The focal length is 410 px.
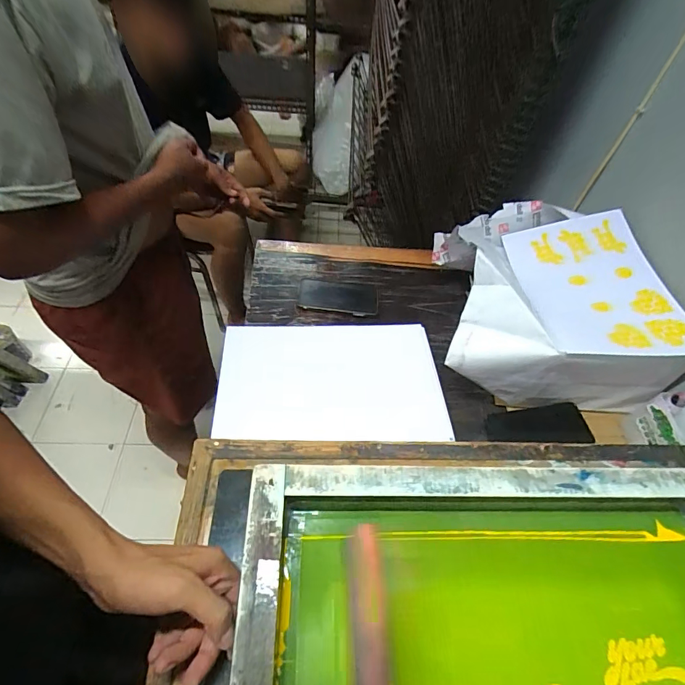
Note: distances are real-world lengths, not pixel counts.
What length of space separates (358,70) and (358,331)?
4.929 feet

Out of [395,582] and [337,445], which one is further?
[337,445]

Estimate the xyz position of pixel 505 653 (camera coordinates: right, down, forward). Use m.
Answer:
(0.144, 0.274, 0.358)

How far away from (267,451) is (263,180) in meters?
1.250

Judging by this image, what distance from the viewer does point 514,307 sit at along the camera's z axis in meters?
0.606

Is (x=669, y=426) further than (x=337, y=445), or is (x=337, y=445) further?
(x=669, y=426)

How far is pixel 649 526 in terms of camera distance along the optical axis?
0.435 meters

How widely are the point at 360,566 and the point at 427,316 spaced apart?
1.736ft

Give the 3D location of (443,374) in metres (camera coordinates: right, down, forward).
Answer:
(0.184, 0.058, 0.742)

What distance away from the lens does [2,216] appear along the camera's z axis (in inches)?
16.16

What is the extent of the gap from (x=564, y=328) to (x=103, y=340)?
30.23 inches

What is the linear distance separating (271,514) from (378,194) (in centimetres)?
87.4

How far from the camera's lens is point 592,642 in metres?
0.367

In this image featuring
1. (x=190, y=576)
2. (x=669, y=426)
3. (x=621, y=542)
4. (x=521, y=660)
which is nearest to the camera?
(x=190, y=576)

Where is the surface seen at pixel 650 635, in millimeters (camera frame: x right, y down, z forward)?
(281, 267, 372)

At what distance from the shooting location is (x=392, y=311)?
2.708 feet

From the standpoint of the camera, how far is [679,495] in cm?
41.3

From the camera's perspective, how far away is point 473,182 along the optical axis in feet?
3.319

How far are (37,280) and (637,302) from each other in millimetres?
934

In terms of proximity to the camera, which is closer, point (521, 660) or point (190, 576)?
point (190, 576)

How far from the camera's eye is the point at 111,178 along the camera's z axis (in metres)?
0.582

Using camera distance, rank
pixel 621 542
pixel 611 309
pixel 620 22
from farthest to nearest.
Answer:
pixel 620 22, pixel 611 309, pixel 621 542

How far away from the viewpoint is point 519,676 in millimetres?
350
